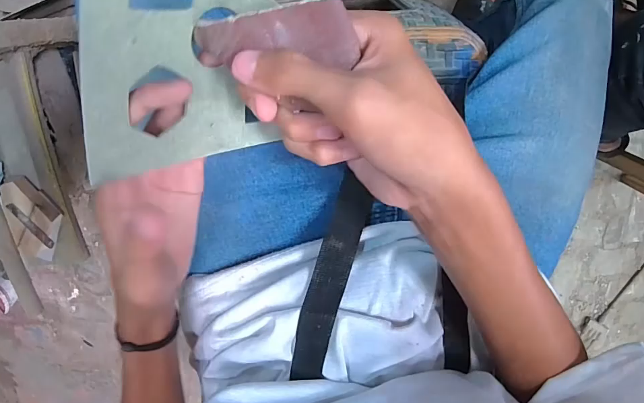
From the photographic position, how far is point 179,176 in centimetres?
22.4

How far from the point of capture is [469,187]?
0.577 ft

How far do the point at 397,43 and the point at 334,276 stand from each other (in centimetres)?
16.1

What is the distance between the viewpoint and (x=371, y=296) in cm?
26.9

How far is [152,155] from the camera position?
0.182m

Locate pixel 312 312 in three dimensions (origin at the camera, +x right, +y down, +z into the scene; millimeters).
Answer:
(-6, 74, 269)

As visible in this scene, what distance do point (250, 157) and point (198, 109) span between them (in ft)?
0.343

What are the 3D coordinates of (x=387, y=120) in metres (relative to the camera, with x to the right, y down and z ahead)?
(0.025, -0.031, 0.157)

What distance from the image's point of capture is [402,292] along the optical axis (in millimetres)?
274

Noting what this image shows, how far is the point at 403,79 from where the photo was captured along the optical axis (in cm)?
16.2

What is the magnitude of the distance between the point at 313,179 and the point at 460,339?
16.1cm

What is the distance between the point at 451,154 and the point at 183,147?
0.406ft

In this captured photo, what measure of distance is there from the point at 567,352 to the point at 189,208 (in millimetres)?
263

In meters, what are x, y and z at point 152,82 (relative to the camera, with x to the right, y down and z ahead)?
(-0.072, -0.053, 0.164)

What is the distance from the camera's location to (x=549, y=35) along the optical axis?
308mm

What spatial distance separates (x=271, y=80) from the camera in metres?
0.162

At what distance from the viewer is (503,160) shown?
31.4 centimetres
